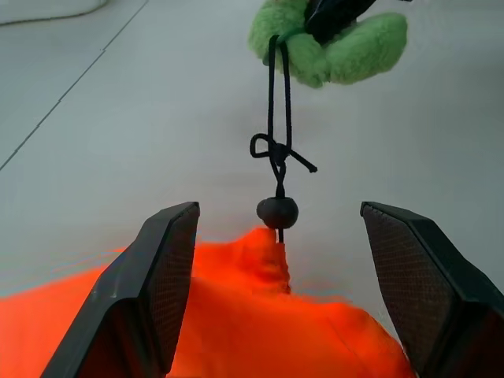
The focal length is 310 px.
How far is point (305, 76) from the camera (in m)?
0.141
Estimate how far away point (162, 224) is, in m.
0.078
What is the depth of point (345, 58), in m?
0.133
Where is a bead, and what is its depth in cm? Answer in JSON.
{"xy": [276, 211], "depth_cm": 13.2}
